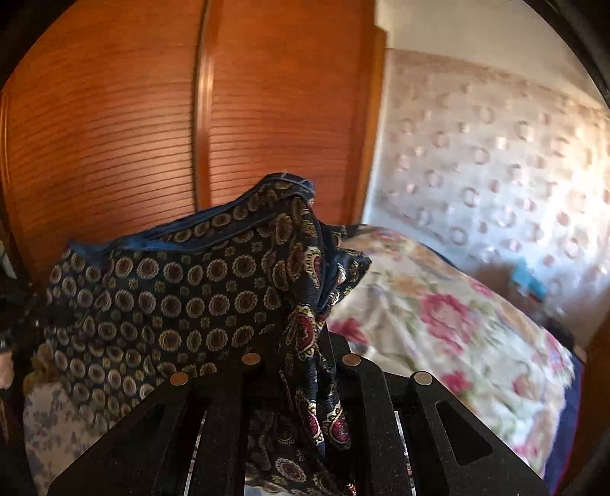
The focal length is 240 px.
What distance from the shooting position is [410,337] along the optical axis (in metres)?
0.642

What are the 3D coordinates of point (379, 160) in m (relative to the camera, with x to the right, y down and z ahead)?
(0.702, -0.811, 1.857)

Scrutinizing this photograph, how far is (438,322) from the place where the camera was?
703mm

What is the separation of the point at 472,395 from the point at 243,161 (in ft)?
3.288

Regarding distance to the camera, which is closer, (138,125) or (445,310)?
(138,125)

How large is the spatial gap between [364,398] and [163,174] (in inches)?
28.67

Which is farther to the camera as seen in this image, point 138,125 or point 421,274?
point 421,274

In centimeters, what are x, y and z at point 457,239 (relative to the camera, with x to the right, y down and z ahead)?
(119.4, -10.4, 148.2)

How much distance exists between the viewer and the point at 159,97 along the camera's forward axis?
46.2cm

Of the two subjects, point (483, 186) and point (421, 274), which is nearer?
point (421, 274)

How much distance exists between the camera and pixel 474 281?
891 millimetres

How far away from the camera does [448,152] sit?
1.347 metres

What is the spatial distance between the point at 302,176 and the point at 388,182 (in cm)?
127.9

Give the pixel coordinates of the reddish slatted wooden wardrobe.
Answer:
(114, 115)

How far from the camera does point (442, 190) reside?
1.489 m

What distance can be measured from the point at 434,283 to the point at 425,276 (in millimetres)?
57

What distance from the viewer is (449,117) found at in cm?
122.9

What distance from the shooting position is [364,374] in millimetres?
71
